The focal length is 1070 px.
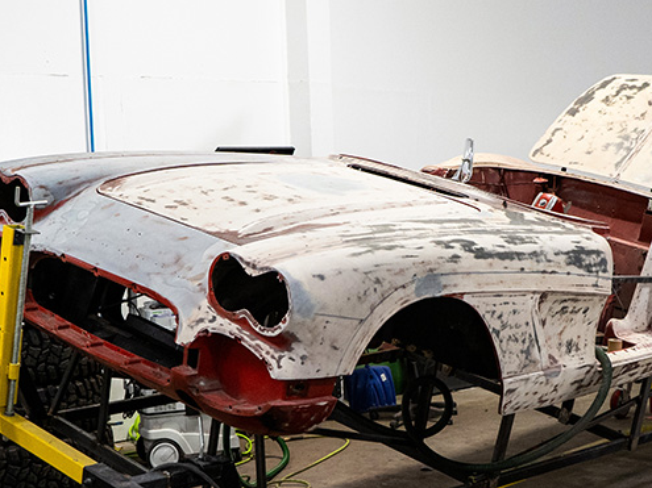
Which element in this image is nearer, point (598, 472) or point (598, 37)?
point (598, 472)

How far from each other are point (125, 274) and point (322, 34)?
4.81 metres

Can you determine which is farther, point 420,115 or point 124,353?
point 420,115

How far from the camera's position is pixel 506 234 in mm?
3131

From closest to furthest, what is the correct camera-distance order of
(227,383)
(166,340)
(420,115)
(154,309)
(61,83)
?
(227,383) → (166,340) → (154,309) → (61,83) → (420,115)

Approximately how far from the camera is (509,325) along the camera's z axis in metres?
3.06

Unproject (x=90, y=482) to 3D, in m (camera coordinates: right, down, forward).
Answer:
(-0.57, 0.57, 2.54)

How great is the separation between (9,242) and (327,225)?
35.4 inches

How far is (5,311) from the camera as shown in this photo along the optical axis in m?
2.98

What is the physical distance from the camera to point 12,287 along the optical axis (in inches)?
117

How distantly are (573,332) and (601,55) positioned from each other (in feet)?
22.7

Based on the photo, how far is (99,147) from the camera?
631 centimetres

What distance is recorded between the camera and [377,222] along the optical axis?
2990mm

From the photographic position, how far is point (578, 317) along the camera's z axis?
3.29 metres

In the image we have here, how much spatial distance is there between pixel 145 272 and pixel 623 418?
4154 mm

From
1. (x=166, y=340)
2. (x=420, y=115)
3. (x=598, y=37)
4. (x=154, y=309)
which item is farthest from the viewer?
(x=598, y=37)

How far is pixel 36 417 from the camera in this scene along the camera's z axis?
3199 mm

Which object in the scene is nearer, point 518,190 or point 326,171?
point 326,171

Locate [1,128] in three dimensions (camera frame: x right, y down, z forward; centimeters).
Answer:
(-181, -64, 595)

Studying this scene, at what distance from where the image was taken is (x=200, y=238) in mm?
2814

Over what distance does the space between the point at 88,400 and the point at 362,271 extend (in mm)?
2944

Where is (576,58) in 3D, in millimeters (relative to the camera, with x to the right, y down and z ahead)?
(2184, -1619, 9424)

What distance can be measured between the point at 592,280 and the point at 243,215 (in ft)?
3.61
